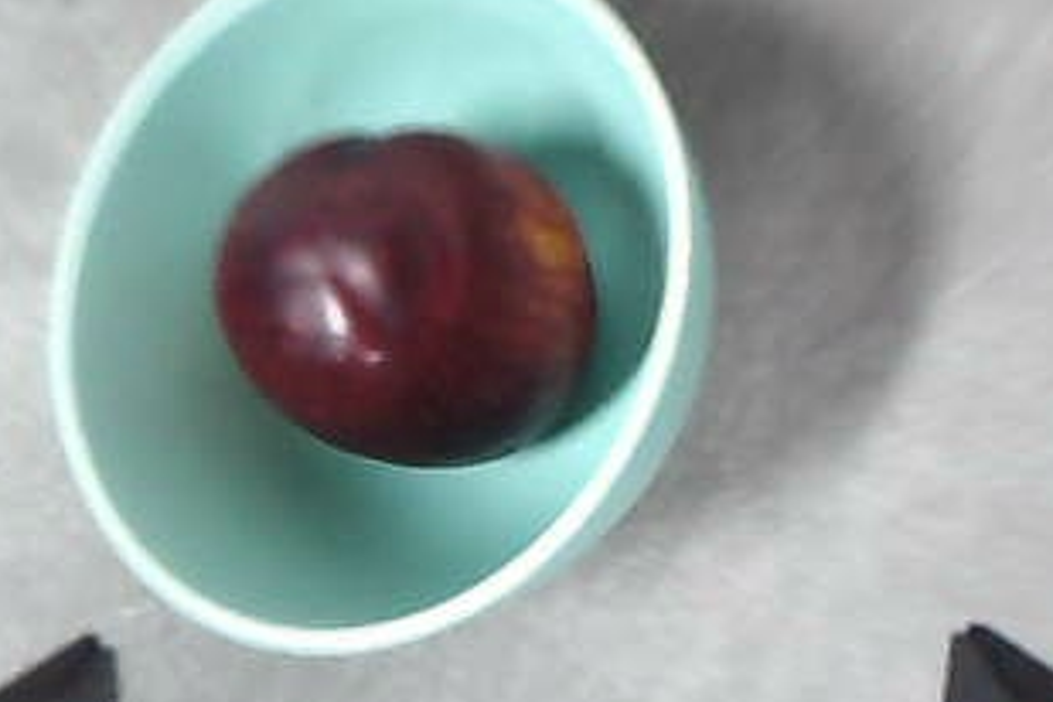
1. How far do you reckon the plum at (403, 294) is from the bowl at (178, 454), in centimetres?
6.2 cm
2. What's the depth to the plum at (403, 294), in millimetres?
242 mm
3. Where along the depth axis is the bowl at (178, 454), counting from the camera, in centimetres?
27.6 cm
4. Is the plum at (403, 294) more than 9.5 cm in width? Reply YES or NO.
NO
